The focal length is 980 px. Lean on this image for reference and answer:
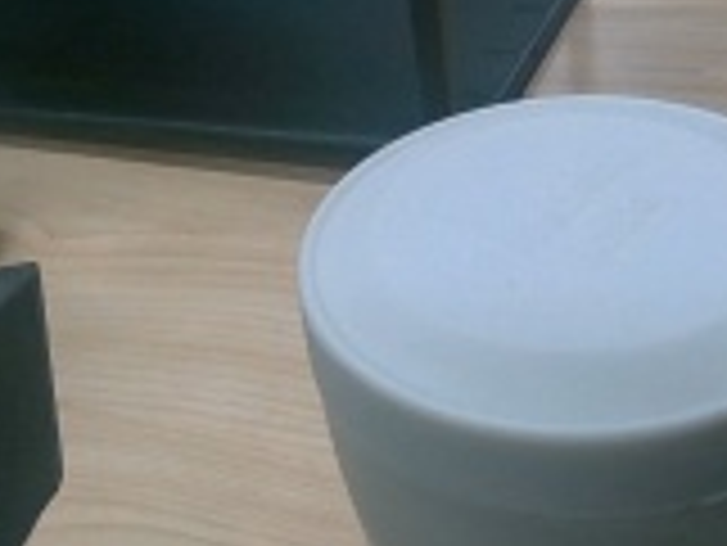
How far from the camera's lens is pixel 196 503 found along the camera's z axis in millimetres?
267

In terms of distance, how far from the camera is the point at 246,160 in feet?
1.36

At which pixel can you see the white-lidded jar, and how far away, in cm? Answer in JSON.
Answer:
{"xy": [589, 372], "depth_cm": 8.7}

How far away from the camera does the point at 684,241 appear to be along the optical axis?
0.324 feet

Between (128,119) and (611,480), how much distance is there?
1.262ft

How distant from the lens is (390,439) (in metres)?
0.10

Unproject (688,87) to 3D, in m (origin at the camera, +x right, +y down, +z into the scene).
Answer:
(0.140, -0.079, 0.411)

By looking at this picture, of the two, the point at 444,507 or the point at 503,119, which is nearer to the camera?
the point at 444,507

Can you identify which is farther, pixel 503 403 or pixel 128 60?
pixel 128 60

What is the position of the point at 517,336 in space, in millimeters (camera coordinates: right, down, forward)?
(14, 6, 92)

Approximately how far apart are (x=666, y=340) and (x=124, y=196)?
345 millimetres

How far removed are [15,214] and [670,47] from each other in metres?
0.30

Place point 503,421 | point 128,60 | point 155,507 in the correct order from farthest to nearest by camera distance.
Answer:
point 128,60, point 155,507, point 503,421

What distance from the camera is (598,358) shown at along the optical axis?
8.8 cm

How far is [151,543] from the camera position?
0.26 meters

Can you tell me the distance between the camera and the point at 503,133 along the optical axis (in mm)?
120

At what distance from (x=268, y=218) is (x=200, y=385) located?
9.0 cm

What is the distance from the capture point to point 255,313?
330 millimetres
